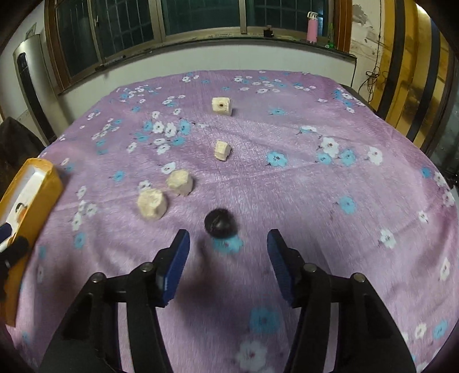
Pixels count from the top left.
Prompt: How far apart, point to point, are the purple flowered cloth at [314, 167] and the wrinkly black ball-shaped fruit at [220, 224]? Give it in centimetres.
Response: Close to 12cm.

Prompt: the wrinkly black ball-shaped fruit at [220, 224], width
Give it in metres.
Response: Somewhere near 0.02m.

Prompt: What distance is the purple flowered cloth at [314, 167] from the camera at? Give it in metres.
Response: Close to 0.18m.

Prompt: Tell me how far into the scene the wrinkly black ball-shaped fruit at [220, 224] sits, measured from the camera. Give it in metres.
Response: About 0.13m from the camera.

